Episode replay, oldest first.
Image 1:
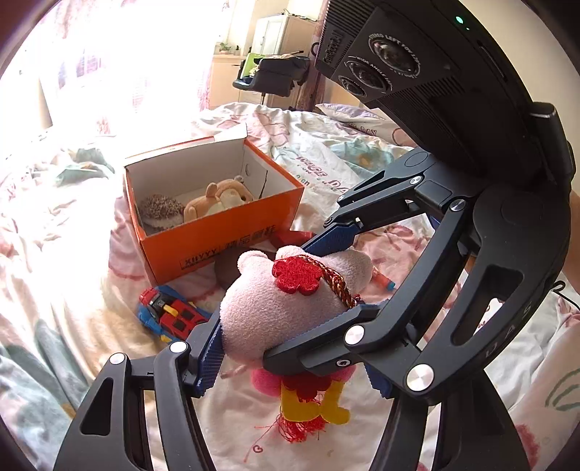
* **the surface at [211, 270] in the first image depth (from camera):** 29.0 cm
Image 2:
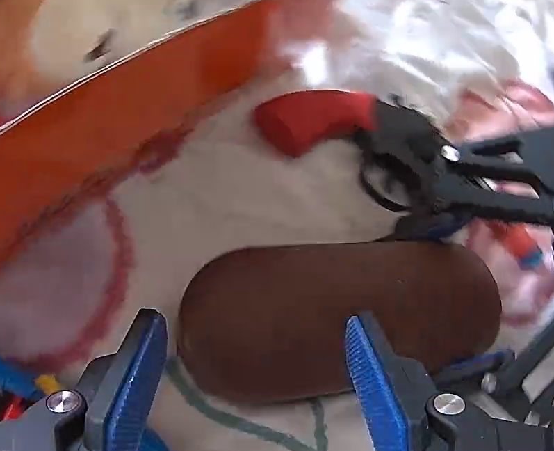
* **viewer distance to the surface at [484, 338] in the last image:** 21.8 cm
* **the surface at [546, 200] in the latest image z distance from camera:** 18.6 cm
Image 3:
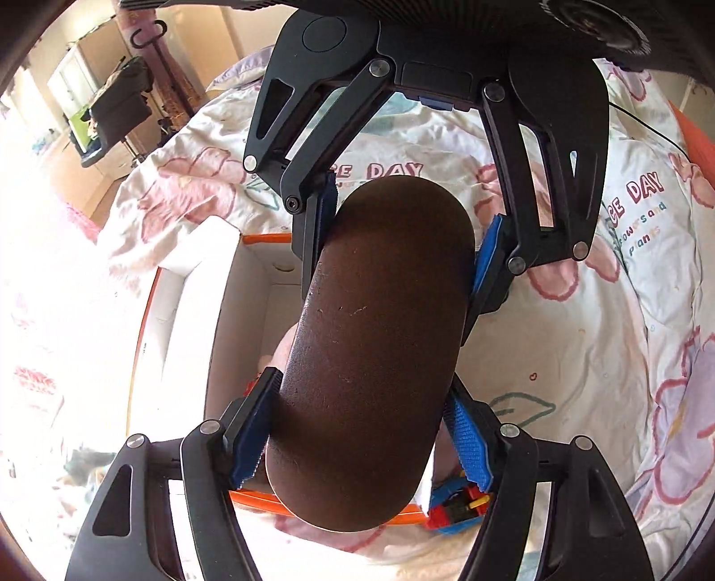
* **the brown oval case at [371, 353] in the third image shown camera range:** 9.5 cm
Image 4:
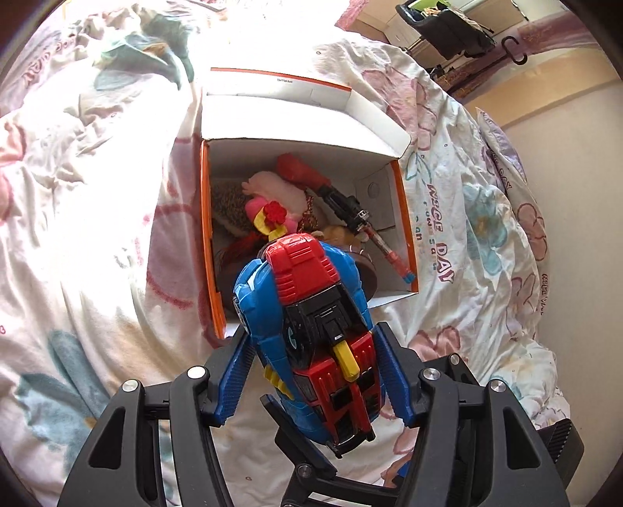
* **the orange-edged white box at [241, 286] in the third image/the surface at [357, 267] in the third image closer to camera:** The surface at [357, 267] in the third image
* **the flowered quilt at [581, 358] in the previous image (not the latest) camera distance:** 24.8 cm
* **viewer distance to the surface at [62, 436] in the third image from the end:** 6.4 cm
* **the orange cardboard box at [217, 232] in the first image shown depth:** 25.9 cm
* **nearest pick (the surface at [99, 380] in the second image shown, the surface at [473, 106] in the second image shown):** The surface at [99, 380] in the second image shown
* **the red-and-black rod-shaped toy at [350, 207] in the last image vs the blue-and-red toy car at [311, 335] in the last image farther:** The red-and-black rod-shaped toy
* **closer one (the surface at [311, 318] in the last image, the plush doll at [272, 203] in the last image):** The surface at [311, 318] in the last image
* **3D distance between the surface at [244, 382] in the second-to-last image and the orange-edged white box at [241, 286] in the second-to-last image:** 9.6 cm
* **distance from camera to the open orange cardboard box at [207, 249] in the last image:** 17.8 cm
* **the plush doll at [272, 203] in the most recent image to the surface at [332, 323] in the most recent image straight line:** 15.8 cm
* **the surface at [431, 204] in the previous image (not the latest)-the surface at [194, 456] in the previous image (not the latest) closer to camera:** The surface at [194, 456] in the previous image (not the latest)
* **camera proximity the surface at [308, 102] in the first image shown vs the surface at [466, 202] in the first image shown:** The surface at [466, 202] in the first image shown
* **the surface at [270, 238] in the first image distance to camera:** 34.4 cm
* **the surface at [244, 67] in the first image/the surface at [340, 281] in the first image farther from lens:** The surface at [244, 67] in the first image
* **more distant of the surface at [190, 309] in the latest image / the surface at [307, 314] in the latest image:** The surface at [190, 309] in the latest image
